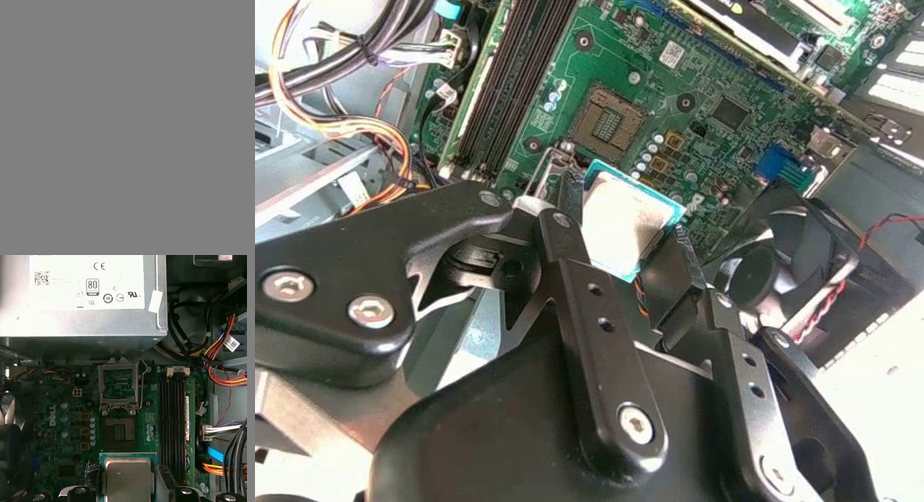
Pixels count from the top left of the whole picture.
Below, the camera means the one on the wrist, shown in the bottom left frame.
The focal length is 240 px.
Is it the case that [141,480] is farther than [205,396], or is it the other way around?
[205,396]

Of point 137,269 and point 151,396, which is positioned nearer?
point 137,269

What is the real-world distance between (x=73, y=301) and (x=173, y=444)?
22.1 cm

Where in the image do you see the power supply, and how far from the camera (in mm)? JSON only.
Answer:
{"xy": [68, 294], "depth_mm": 161}

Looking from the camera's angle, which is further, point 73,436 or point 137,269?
point 73,436

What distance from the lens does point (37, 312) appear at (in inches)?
6.25

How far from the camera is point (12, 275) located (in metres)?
0.158

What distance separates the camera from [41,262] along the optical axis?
160 mm

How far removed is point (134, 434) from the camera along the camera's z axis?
0.303 meters

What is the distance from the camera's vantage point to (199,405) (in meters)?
0.299

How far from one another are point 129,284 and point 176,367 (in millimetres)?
166

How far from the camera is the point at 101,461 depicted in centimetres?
15.3

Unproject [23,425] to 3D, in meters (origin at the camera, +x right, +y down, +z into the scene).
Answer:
(-0.102, 0.048, 0.235)

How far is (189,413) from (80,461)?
14.9 centimetres

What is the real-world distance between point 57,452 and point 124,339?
0.190 metres

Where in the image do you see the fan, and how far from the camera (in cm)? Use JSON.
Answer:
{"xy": [7, 443], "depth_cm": 18.4}

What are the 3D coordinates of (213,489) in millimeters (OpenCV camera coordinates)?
(118, 146, 311)

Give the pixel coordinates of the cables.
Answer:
(242, 428)

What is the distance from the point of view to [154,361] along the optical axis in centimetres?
31.8

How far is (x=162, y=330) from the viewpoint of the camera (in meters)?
0.166
